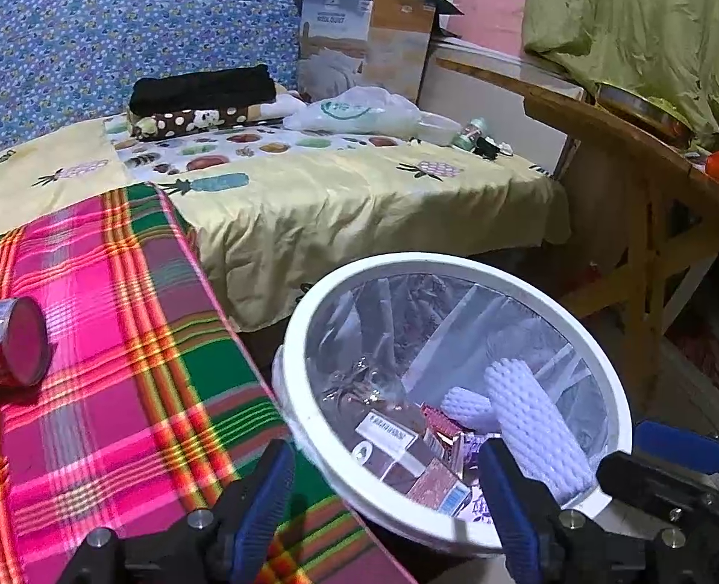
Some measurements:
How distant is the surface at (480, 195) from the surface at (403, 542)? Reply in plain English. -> In the real scene, the surface at (403, 542) and the surface at (480, 195) are separated by 0.753 metres, point to point.
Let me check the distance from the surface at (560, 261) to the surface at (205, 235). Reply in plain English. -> The actual distance between the surface at (560, 261) and the surface at (205, 235) is close to 1.020 metres.
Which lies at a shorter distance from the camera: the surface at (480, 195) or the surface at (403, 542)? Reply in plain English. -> The nearer to the camera, of the surface at (480, 195) and the surface at (403, 542), is the surface at (403, 542).
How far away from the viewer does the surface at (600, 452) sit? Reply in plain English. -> The surface at (600, 452) lies at roughly 0.189 metres from the camera.
